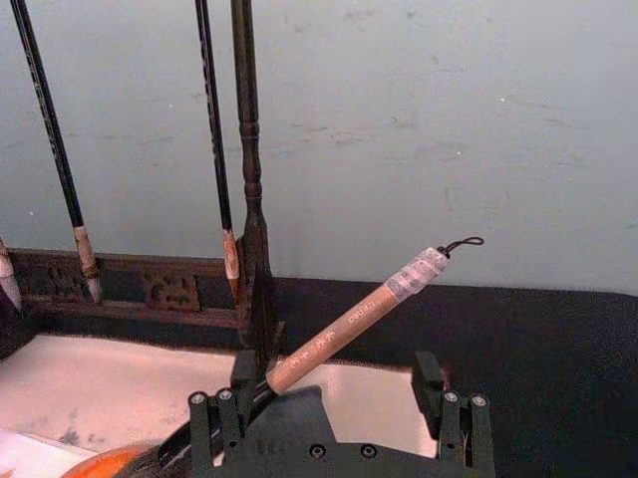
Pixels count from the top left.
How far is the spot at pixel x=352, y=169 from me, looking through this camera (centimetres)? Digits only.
43.7

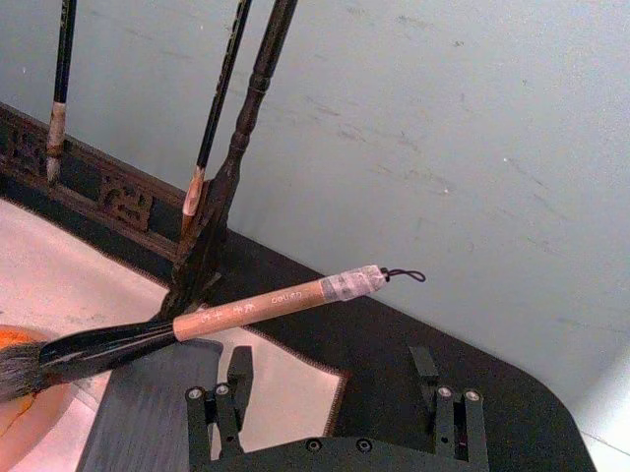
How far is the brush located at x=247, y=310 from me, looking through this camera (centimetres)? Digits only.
20.8

